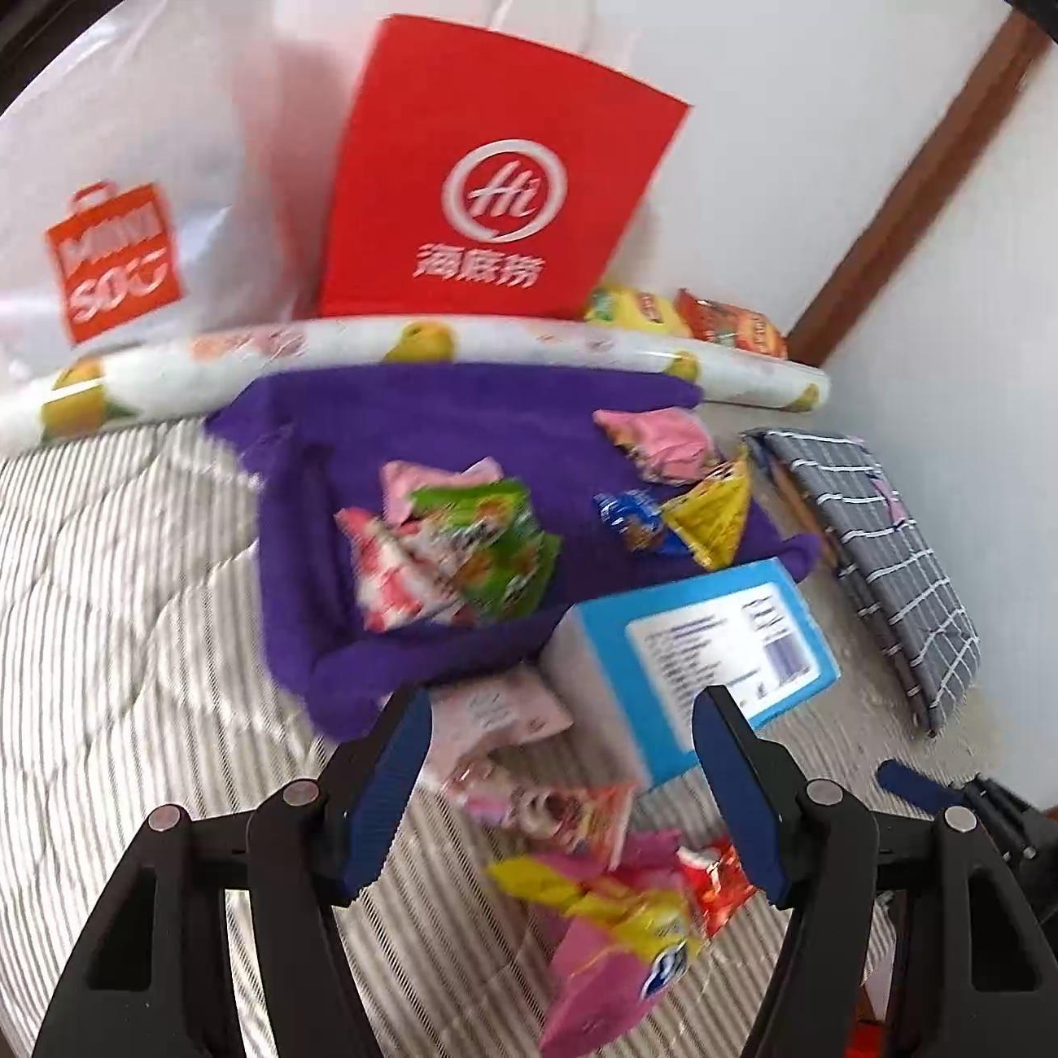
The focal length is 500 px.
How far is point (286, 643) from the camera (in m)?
0.18
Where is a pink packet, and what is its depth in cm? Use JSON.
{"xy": [482, 714], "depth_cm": 20.8}
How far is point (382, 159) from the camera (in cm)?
21.9
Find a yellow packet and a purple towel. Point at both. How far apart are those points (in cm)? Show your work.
Yellow packet: pixel (708, 516), depth ≈ 33.0 cm
Purple towel: pixel (319, 435), depth ≈ 27.8 cm
Offset in the image plane ≈ 25.5 cm
Depth offset = 33.0 - 27.8 = 5.2 cm
Straight-line distance = √(offset in the image plane² + depth offset²) = √(25.5² + 5.2²) = 26.0 cm
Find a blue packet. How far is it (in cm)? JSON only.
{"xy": [631, 512], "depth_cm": 33.2}
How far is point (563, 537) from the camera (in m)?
0.31
